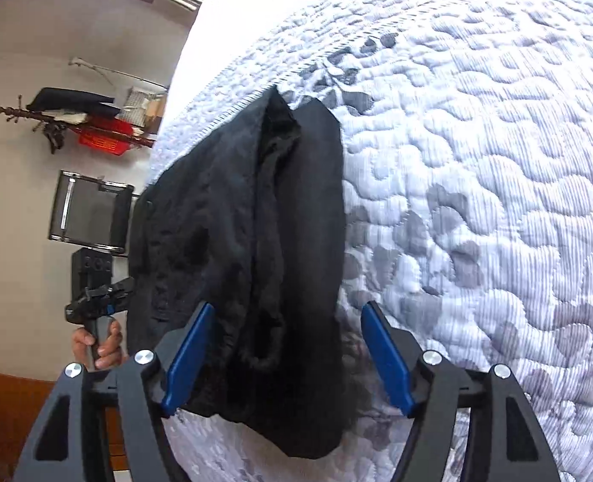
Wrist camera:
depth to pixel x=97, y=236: 1396 millimetres
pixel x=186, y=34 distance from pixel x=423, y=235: 2405 millimetres
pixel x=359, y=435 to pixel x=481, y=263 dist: 131 millimetres
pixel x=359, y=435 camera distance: 136 millimetres
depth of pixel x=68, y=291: 1444 millimetres
